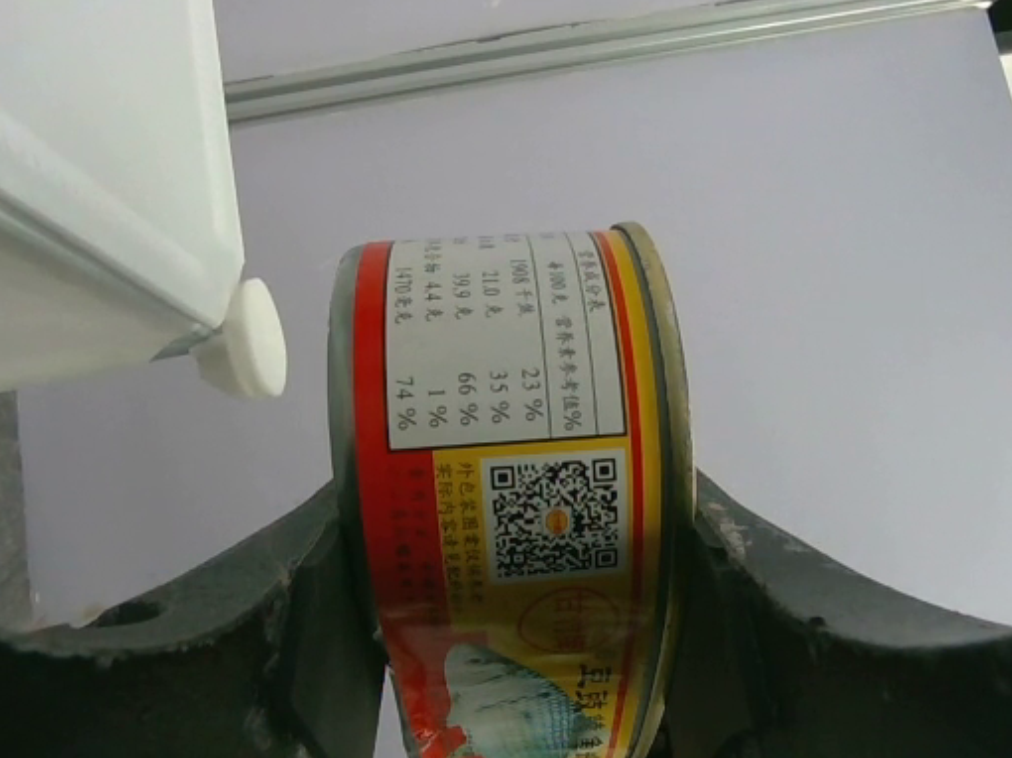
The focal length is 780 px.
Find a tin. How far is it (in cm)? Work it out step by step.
Position in the image: (510, 407)
Edges: (344, 522), (692, 493)
Span in the image = sqrt((692 - 344)**2 + (522 - 493)**2) = 349 px
Real span ~ 4.3 cm
Distance from the camera = focal length * real span / span in the image = 780 * 4.3 / 349 = 9.6 cm
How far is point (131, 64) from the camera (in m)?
0.18
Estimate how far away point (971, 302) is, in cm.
70.0
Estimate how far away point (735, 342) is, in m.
0.69
